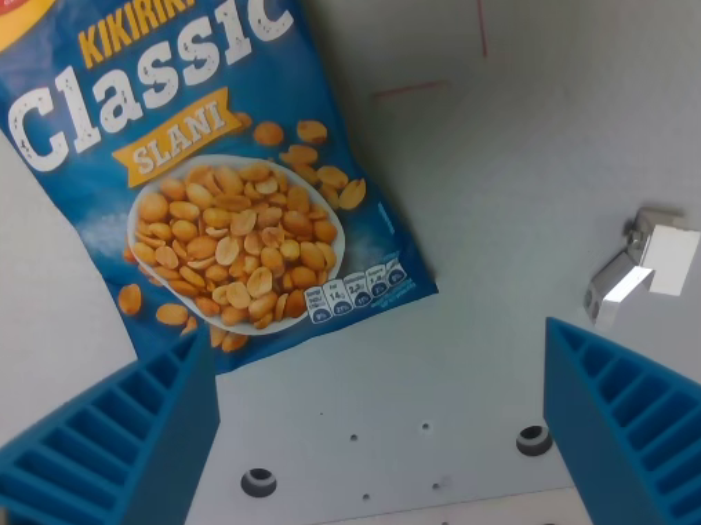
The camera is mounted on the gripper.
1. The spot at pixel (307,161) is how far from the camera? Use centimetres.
27.7
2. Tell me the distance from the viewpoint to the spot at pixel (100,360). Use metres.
0.327
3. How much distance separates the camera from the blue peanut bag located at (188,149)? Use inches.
10.9
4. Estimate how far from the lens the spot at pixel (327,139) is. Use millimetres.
273
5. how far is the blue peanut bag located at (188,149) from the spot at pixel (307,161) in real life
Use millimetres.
39
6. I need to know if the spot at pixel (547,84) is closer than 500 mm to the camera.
yes
